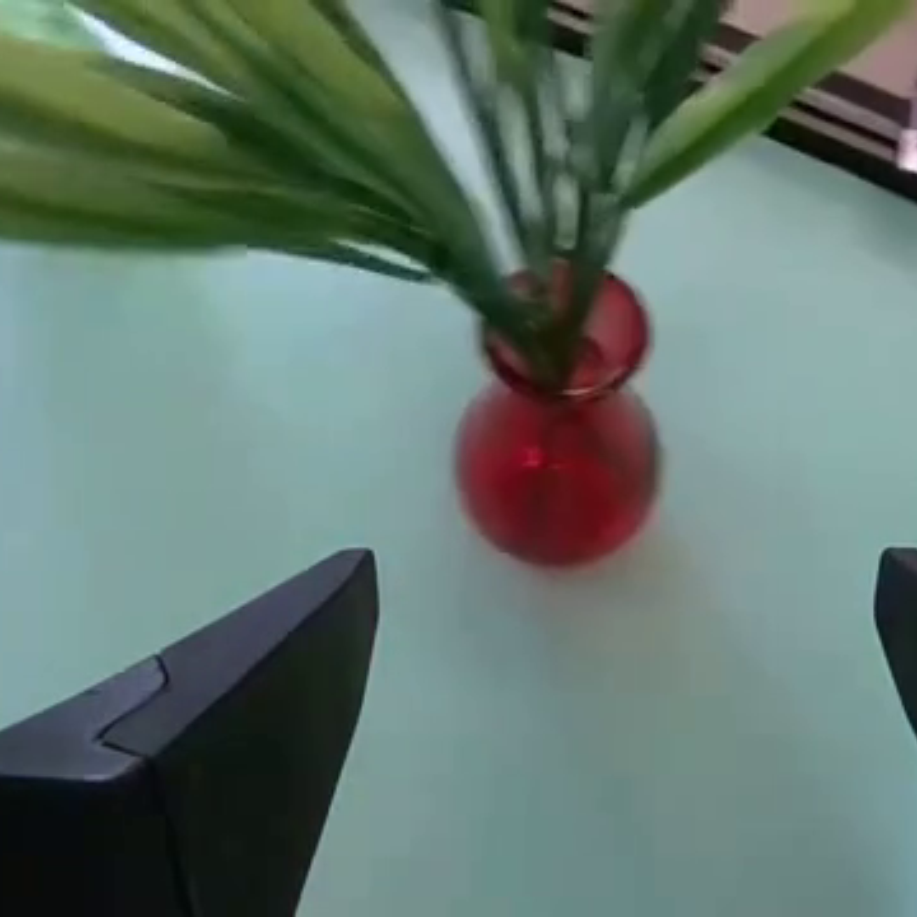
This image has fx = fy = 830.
<question>does the gripper need to shift left to line up with the red vase seen at column 554, row 459
Format: JSON</question>
<answer>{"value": true}</answer>
<question>Suppose you drive the end effector forward by 73 millimeters. Would you still come up short of the red vase seen at column 554, row 459? Format: JSON</question>
<answer>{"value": true}</answer>
